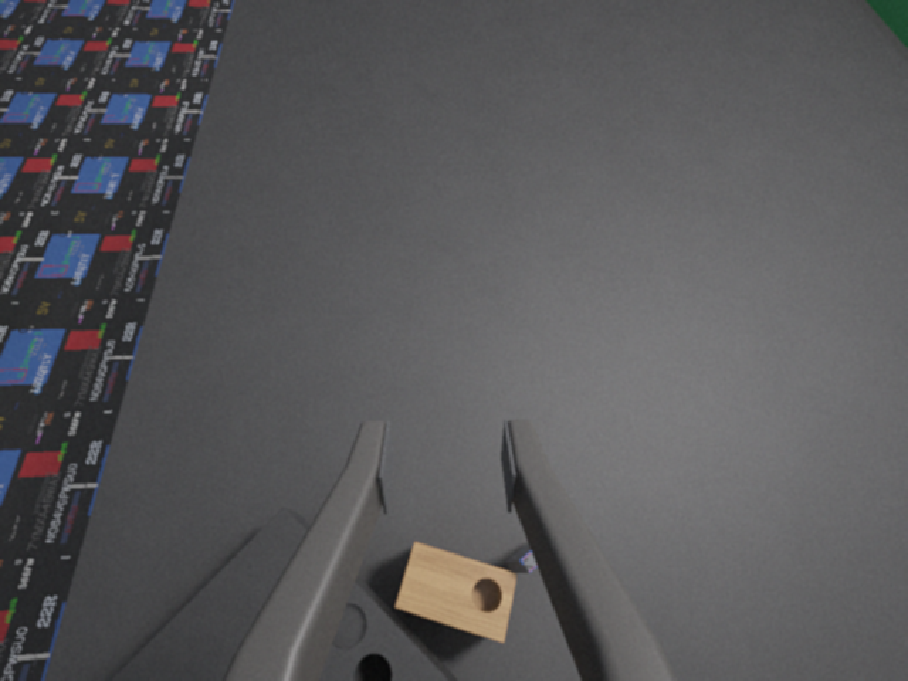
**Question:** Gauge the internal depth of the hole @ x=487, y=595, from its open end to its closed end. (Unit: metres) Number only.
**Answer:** 0.020

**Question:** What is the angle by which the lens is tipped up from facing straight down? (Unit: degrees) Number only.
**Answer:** 27

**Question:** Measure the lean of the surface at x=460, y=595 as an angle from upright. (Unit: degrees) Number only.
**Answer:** 90

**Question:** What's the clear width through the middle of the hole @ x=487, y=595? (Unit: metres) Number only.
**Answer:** 0.021

